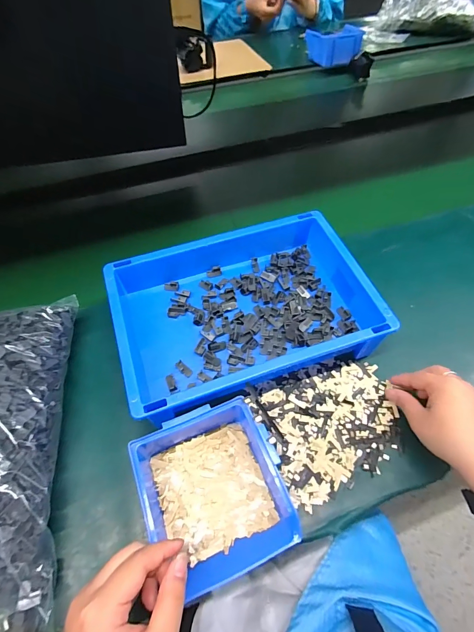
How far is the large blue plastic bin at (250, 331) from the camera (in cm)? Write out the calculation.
Edge pixels: (124, 387), (395, 315)
Actual size ≈ 36.2 cm
Apparent size = sqrt((395 - 124)^2 + (387 - 315)^2) = 280 px
Focal length ≈ 330 px
Depth = focal length * actual size / apparent size = 330 * 36.2 / 280 = 42.7 cm
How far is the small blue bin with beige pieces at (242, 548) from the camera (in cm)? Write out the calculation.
Edge pixels: (166, 425), (241, 576)
Actual size ≈ 16.0 cm
Apparent size = sqrt((241 - 166)^2 + (576 - 425)^2) = 169 px
Depth = focal length * actual size / apparent size = 330 * 16.0 / 169 = 31.2 cm
